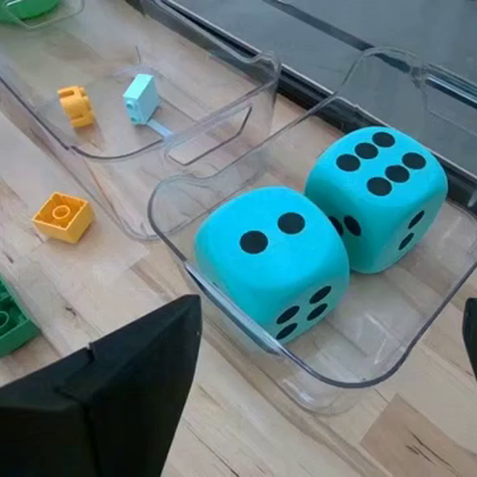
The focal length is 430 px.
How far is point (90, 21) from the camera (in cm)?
54.7
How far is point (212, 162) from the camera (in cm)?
41.8
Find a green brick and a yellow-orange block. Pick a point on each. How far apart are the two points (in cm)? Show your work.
Green brick: at (4, 329), depth: about 29.1 cm
Yellow-orange block: at (62, 219), depth: about 34.7 cm
Gap across the image: about 7.8 cm
Depth gap = 34.7 - 29.1 = 5.6 cm
Distance = sqrt(gap across the image^2 + depth gap^2) = sqrt(7.8^2 + 5.6^2) = 9.6 cm
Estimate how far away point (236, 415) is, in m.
0.28
